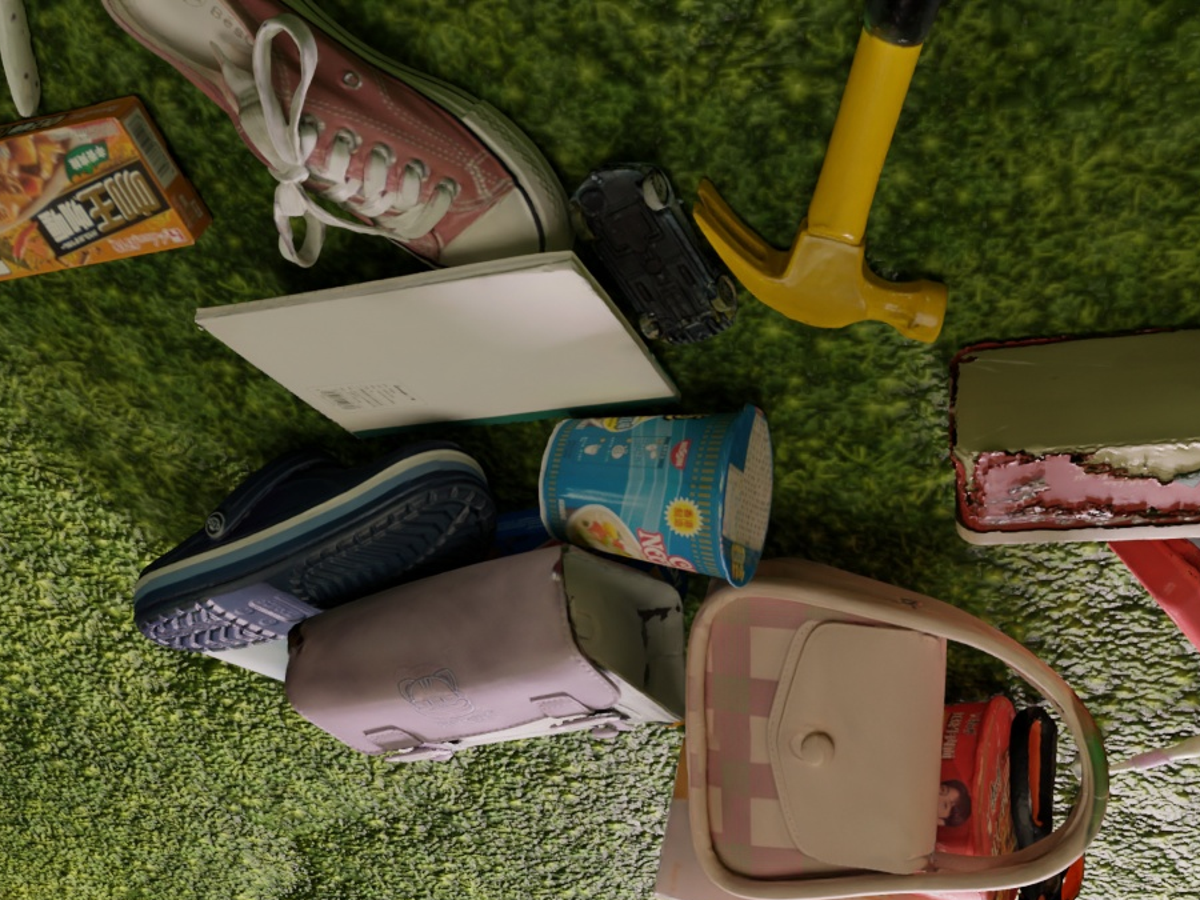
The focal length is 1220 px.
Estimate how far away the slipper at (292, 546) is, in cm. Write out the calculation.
Edge pixels: (133, 617), (480, 464)
Real span parallel to the image plane ≈ 23.1 cm
Span in the image = √((480 - 133)² + (617 - 464)²) = 379 px
Distance from the camera = focal length · real span / span in the image = 1220 · 23.1 / 379 = 74.4 cm
